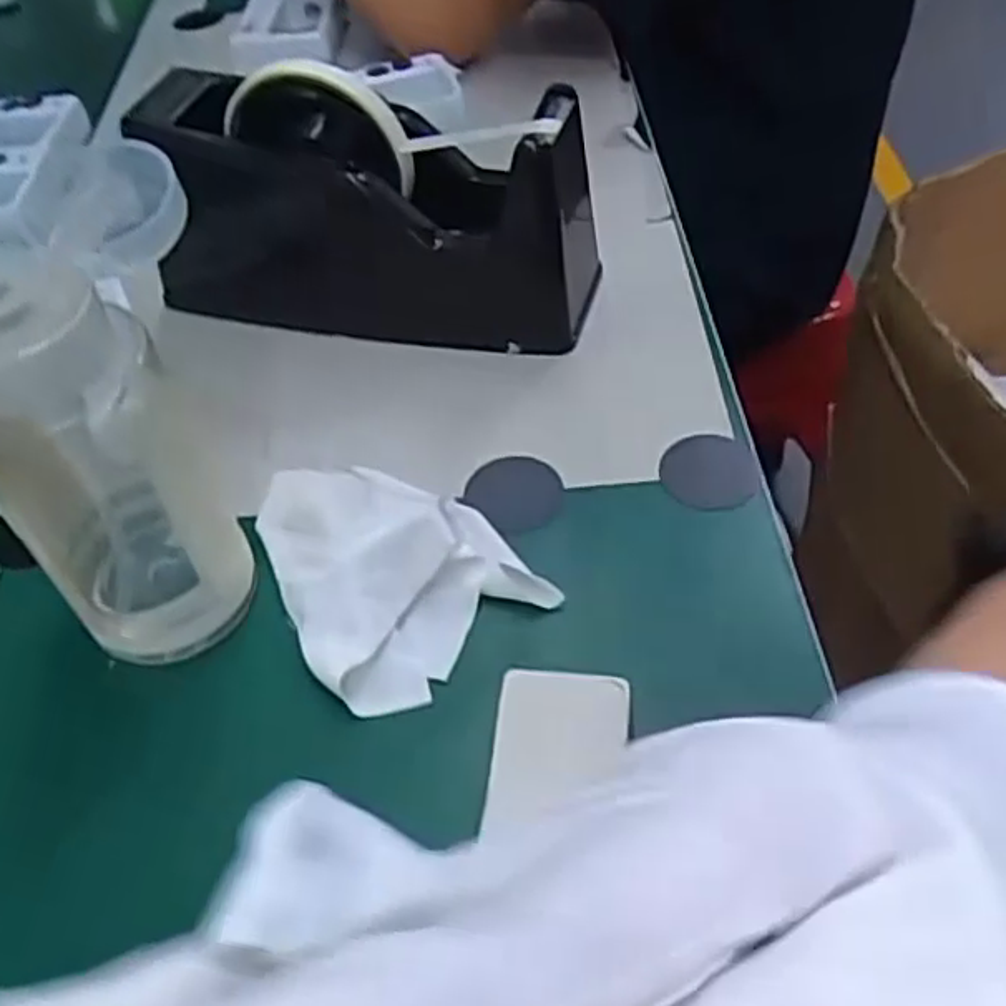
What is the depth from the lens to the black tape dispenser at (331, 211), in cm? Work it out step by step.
Edge pixels: (122, 132), (585, 151)
Real span parallel to the image plane ≈ 20.7 cm
Apparent span = √((585 - 122)² + (151 - 132)²) = 463 px
Focal length ≈ 970 px
Depth = focal length × real span / apparent span = 970 × 20.7 / 463 = 43.4 cm
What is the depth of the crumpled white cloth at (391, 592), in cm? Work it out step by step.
Edge pixels: (286, 470), (445, 682)
Real span parallel to the image plane ≈ 9.6 cm
Apparent span = √((445 - 286)² + (682 - 470)²) = 265 px
Depth = focal length × real span / apparent span = 970 × 9.6 / 265 = 35.1 cm
